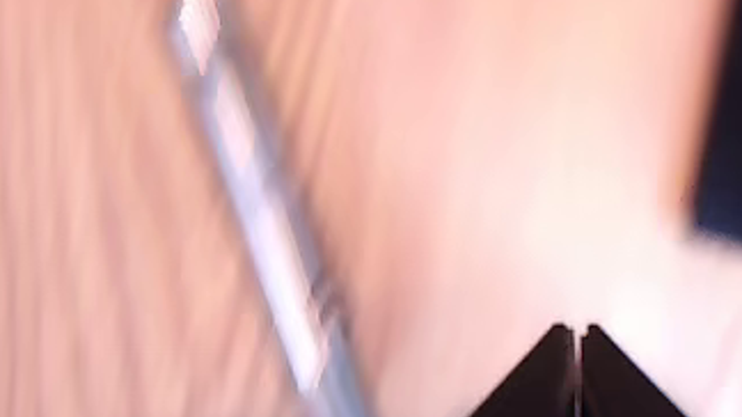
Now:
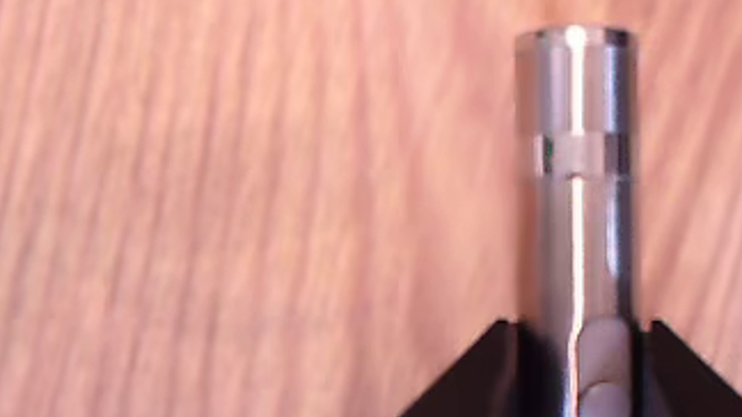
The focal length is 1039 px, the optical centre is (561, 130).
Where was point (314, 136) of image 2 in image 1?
[55, 34]
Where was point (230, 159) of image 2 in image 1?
out of view
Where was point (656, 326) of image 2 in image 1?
on the gripper
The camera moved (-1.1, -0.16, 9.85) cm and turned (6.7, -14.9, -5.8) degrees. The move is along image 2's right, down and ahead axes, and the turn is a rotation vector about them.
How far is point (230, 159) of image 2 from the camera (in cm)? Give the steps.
Same point in image 1: out of view, so can't triangulate
Depth by eye ≈ 13.8 cm
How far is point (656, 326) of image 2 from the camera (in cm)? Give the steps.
Same point in image 1: it moves with the camera, so can't triangulate
Depth by eye ≈ 12.9 cm
